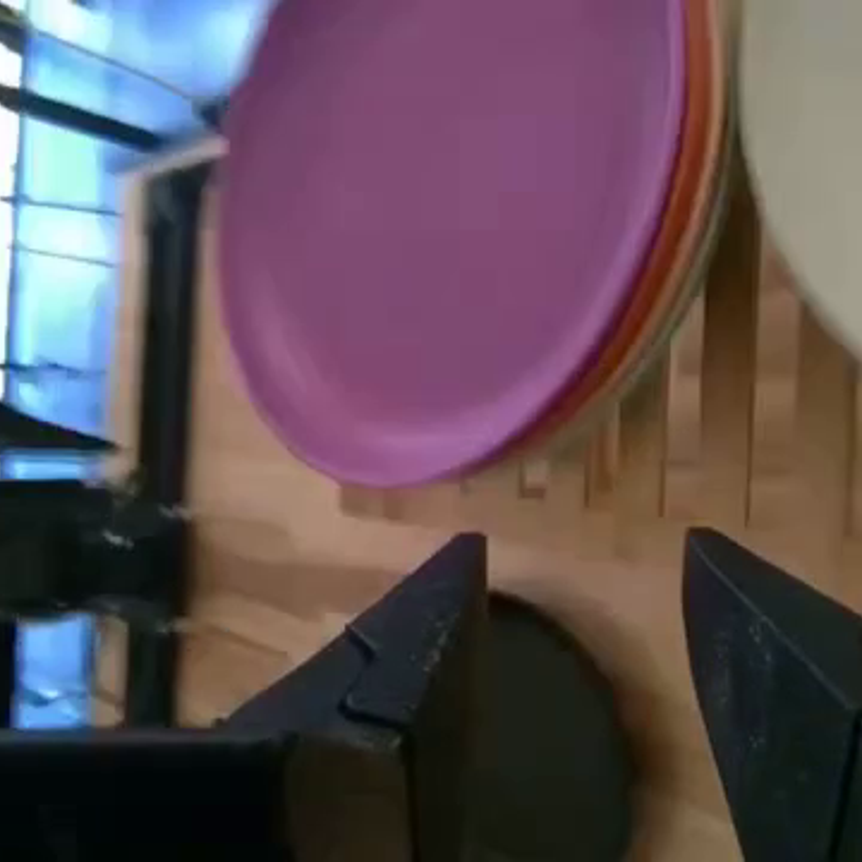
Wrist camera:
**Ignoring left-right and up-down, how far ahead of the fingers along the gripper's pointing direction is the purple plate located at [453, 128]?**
0.164 m

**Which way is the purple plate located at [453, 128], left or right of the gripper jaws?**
left

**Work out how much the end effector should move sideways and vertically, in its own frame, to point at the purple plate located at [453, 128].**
0.030 m left / 0.060 m up

